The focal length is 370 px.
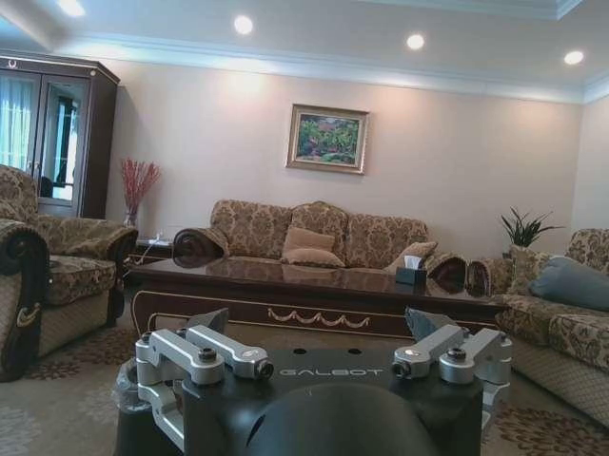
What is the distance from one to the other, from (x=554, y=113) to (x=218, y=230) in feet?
12.08

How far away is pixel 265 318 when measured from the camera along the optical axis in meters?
1.69

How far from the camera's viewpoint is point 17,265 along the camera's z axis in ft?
4.97

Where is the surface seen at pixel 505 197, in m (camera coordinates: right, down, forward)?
(2.148, -0.351, 3.863)

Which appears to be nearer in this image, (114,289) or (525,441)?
(525,441)

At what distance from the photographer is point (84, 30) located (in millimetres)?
3798

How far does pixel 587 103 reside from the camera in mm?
3839

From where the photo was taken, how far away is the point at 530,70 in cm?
368.5

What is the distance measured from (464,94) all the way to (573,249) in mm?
2019

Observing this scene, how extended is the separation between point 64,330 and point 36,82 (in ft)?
8.94

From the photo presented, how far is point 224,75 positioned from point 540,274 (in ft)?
10.98

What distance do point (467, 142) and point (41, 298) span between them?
12.656 feet

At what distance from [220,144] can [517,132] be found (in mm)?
3105

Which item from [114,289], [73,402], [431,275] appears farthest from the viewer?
[431,275]

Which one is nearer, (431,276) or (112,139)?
(431,276)

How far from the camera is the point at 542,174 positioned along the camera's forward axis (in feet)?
12.70

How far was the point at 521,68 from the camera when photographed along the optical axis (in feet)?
12.01

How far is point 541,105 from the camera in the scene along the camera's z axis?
12.754ft

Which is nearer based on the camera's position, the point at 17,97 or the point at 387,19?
the point at 387,19

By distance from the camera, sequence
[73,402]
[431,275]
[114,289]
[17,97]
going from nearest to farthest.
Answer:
[73,402] < [114,289] < [431,275] < [17,97]

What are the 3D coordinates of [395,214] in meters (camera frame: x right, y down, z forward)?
(0.988, -0.171, 3.861)

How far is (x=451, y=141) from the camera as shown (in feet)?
12.69

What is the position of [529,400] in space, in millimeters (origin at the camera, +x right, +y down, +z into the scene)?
(1170, 867, 1879)
